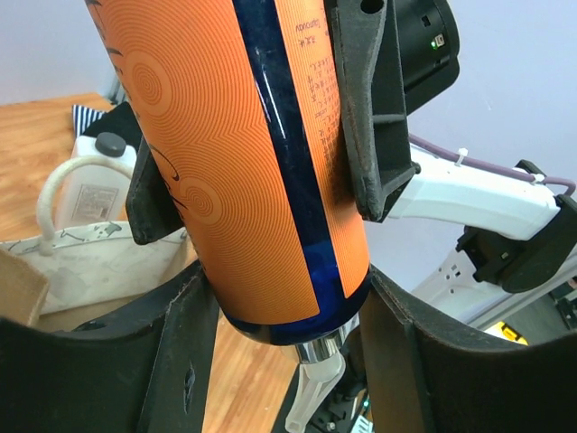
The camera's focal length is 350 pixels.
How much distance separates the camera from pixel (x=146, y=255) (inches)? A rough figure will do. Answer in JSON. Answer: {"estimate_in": 18}
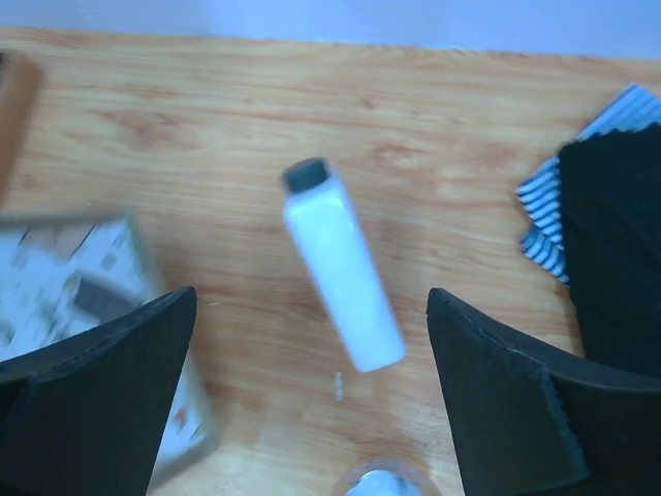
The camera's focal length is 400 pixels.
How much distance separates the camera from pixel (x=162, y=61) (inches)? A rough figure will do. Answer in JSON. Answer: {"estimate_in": 21}
